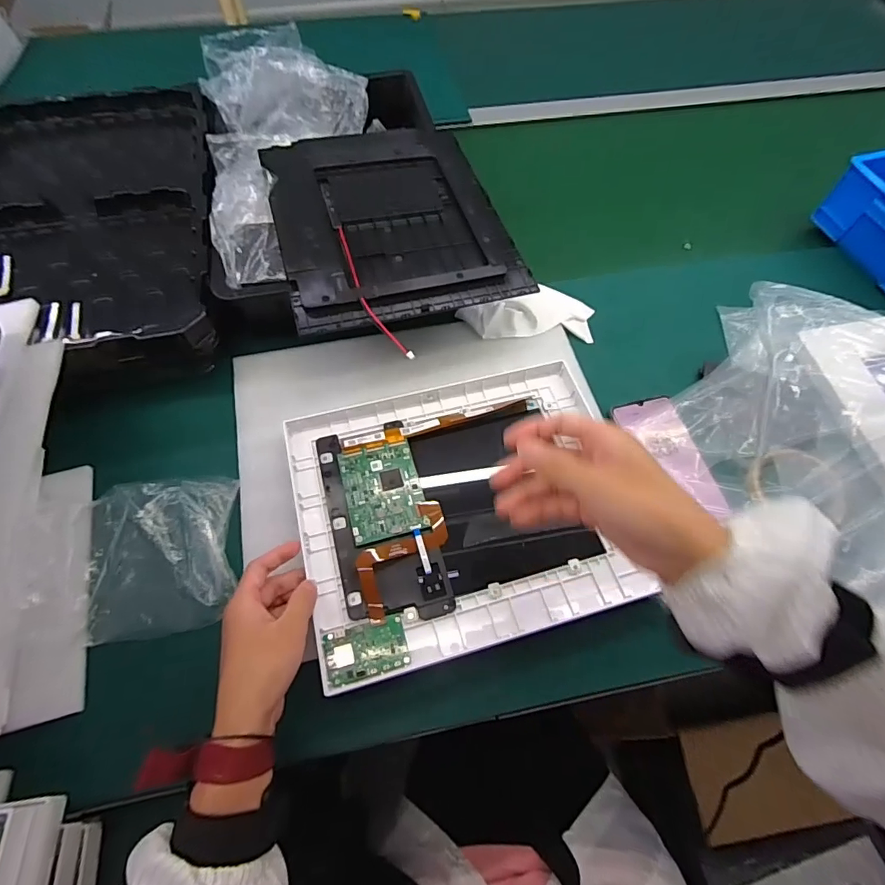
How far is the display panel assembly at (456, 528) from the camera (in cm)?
45.1
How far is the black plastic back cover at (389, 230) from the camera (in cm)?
53.3
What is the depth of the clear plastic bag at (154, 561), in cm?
43.0
